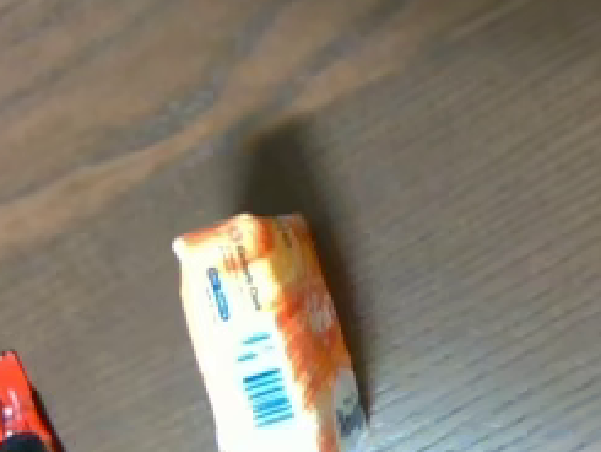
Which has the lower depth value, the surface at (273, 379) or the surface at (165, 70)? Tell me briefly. The surface at (273, 379) is nearer the lens.
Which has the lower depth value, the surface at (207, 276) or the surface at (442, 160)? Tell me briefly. The surface at (207, 276) is nearer the lens.
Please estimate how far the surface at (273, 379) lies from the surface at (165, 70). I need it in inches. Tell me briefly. Around 4.6 inches.
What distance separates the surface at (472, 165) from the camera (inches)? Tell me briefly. It's about 9.7 inches away.
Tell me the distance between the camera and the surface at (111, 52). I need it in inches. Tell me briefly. I'd estimate 10.9 inches.
